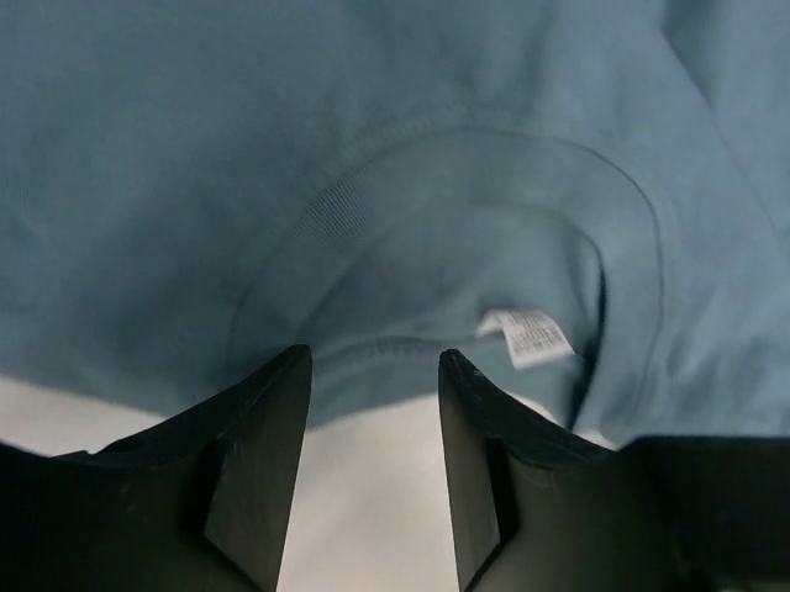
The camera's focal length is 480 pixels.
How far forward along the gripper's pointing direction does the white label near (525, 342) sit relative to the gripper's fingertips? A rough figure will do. roughly 17 millimeters
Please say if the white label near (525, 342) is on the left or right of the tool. right
